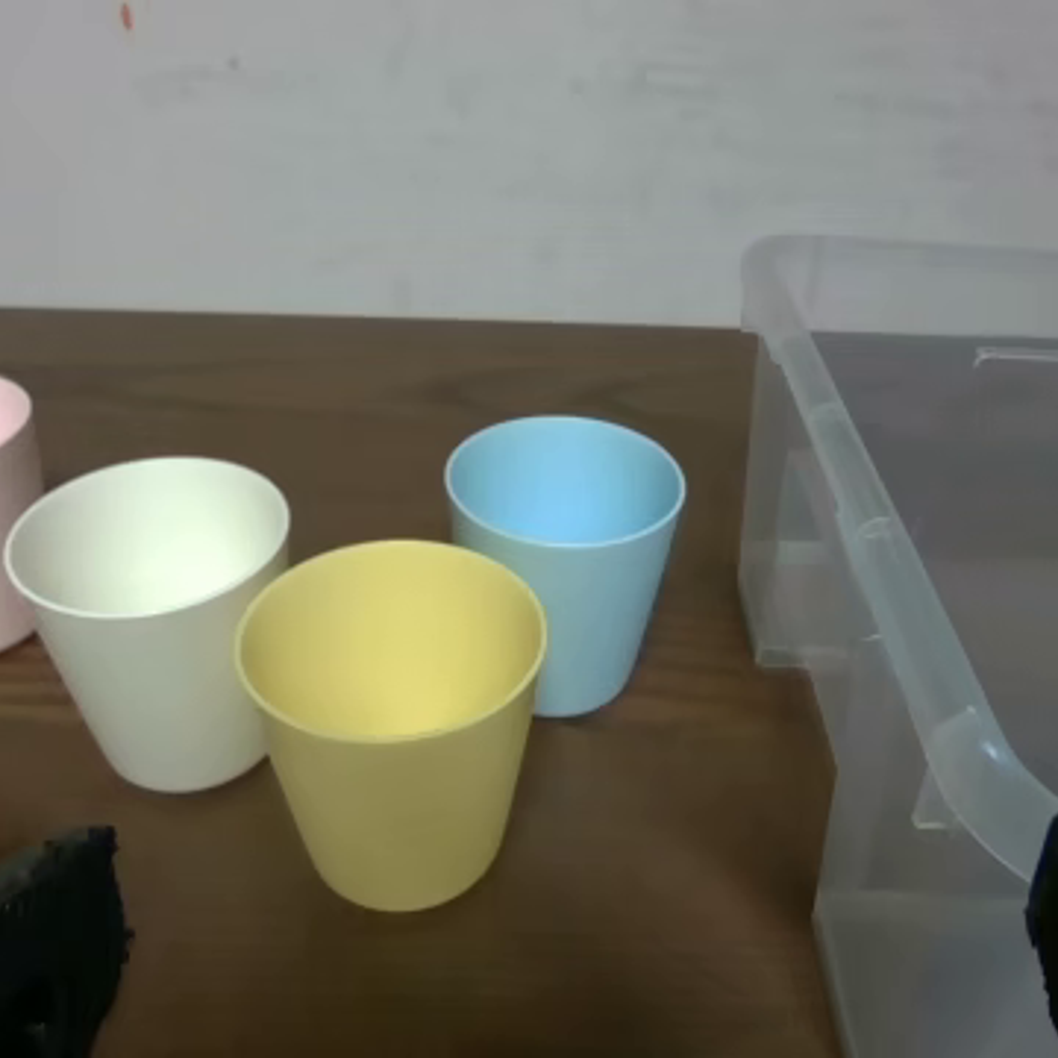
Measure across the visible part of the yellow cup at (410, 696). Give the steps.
True span ≈ 10.0 cm
Opposite edges: (356, 549), (478, 880)
Span in pixels = √((478 − 356)² + (880 − 549)²) = 353 px
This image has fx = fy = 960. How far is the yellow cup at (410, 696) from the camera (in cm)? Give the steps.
Distance from the camera = focal length × true span / span in pixels = 960 × 10.0 / 353 = 27.2 cm
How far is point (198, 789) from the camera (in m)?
0.298
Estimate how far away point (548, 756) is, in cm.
31.9
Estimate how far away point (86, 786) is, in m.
0.299
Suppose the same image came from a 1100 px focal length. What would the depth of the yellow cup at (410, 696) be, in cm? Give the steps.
Distance from the camera = focal length × true span / span in pixels = 1100 × 10.0 / 353 = 31.2 cm
